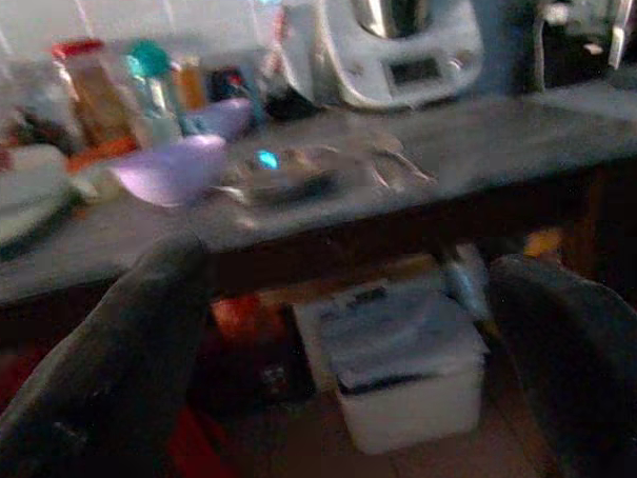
(1) Work out which of the spot at column 271, row 78 and the spot at column 402, row 146 is closer to the camera.
Solution: spot at column 402, row 146
(2) Tell me the distance from the viewpoint to the spot at column 353, row 324. In m, please.
Solution: 0.988
(3) how far is it the spot at column 353, row 324 to the spot at column 565, row 419
In m, please.
Solution: 0.932
(4) Straight-line distance, the spot at column 600, row 68 to the spot at column 125, row 219? In m, please.
Solution: 0.880
(5) The spot at column 565, row 419 is how far from the camera? In m, please.
Solution: 0.072
(6) Judging by depth only, is the spot at column 125, row 219 nearer to the viewer than the spot at column 600, row 68?
Solution: Yep.
(7) More than 0.87 meters between the camera and the spot at column 13, row 252?
Solution: Nope.
